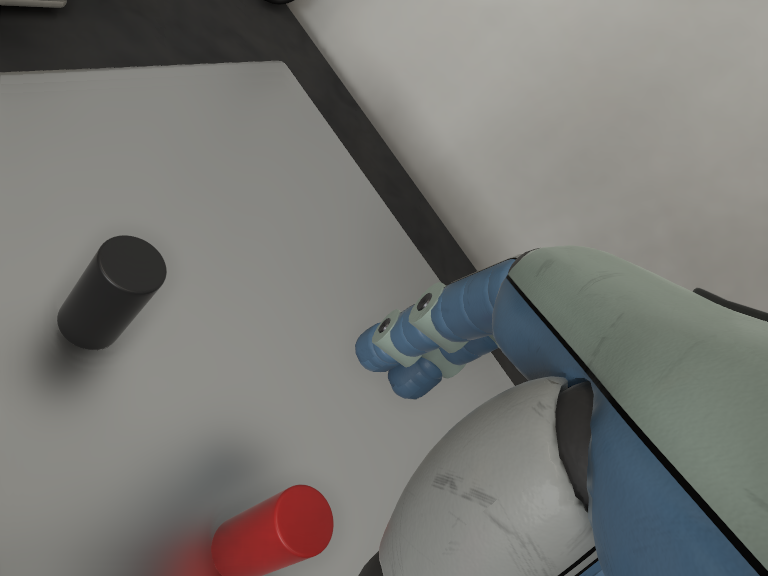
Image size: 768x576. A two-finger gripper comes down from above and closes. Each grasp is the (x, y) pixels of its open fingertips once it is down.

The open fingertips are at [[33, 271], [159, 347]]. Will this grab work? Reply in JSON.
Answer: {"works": true}

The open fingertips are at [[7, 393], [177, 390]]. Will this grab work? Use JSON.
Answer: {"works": false, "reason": "misses"}

